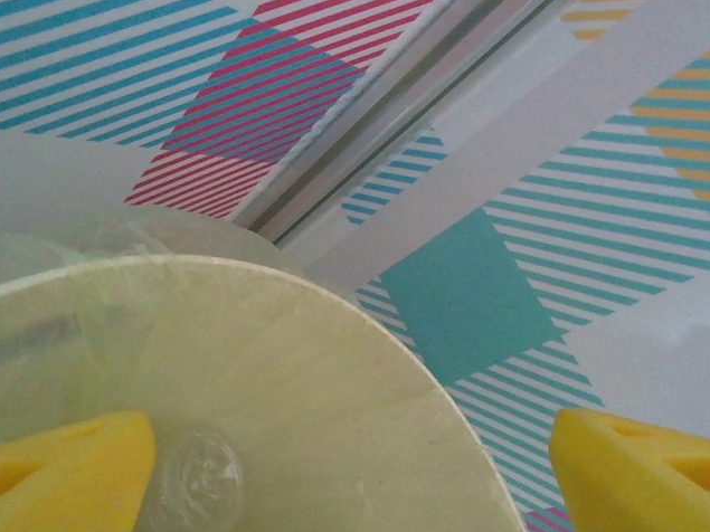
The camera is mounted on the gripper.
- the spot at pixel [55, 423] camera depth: 17.5 cm.
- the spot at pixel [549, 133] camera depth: 24.0 cm.
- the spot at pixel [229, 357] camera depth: 19.8 cm.
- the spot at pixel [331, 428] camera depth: 23.1 cm.
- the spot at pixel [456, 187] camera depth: 27.4 cm.
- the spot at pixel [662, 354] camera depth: 22.1 cm.
